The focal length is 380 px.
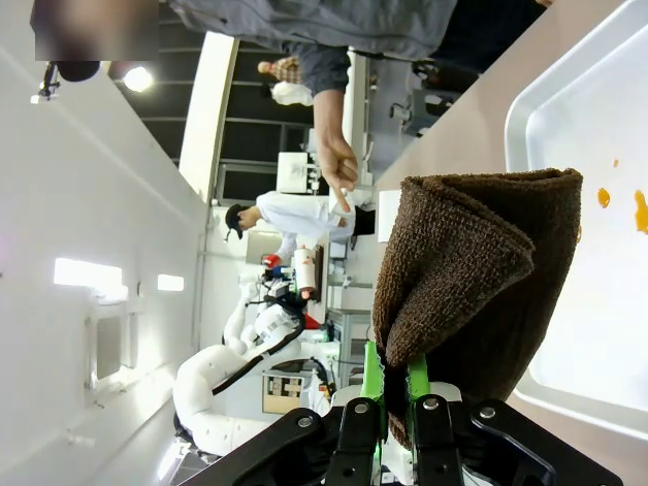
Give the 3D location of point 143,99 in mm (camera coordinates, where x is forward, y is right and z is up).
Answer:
(4940, -2688, 2171)

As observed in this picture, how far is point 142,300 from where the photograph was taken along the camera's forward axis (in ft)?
11.175

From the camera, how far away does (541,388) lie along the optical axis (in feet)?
1.105

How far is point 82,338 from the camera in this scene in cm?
222.4

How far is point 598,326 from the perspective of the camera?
27.8 centimetres

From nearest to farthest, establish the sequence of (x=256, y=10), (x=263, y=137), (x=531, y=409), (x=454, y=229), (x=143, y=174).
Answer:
(x=454, y=229) → (x=531, y=409) → (x=256, y=10) → (x=143, y=174) → (x=263, y=137)

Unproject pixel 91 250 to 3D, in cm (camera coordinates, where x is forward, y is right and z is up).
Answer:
(240.0, -170.2, -4.1)

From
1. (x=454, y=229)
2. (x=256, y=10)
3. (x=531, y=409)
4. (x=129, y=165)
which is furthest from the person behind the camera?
(x=129, y=165)

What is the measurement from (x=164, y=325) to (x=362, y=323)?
102.14 inches

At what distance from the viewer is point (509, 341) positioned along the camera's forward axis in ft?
0.437

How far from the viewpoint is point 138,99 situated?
4915mm

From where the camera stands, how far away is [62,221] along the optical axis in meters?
1.994

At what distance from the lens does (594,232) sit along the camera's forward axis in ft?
0.977

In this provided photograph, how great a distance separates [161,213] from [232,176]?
193.0cm

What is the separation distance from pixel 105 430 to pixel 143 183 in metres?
2.295

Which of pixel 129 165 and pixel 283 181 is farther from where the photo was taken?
pixel 283 181

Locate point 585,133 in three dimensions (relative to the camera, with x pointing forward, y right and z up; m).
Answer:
(0.309, 0.266, 0.114)

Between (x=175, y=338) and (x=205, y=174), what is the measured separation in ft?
7.687

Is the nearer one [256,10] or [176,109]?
[256,10]

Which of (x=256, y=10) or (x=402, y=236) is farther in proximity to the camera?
(x=256, y=10)

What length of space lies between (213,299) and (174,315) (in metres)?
1.077

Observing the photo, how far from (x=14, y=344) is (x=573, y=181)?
2261 millimetres

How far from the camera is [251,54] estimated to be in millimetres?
5505
